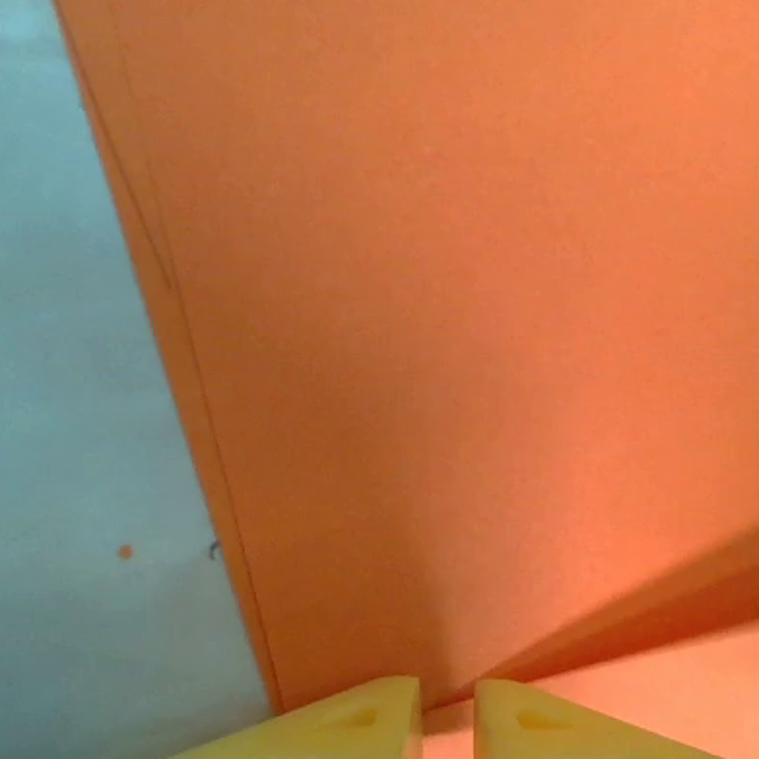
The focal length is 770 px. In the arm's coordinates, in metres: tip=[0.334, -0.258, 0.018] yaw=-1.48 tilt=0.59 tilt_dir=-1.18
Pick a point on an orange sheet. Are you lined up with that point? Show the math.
Orange sheet: pixel (497, 235)
Spot straight below the gripper: (440, 704)
Offset right in the picture ~ 0.007 m
Offset up in the picture ~ 0.057 m
Picture right, in the arm's axes = (cos(yaw), sin(yaw)) = (cos(-1.48), sin(-1.48)) = (0.091, -0.996)
Picture up, in the arm's axes = (-sin(yaw), cos(yaw)) = (0.996, 0.091)
Move = offset right * picture right + offset up * picture up = 0.007 * (0.091, -0.996) + 0.057 * (0.996, 0.091) = (0.057, -0.002) m
New position = tip + move = (0.334, -0.258) + (0.057, -0.002) = (0.391, -0.260) m
Distance to move = sqrt(0.057**2 + (-0.002)**2) = 0.057 m
Lined up (within 0.02 m)? 0.057 >= 0.02, so no
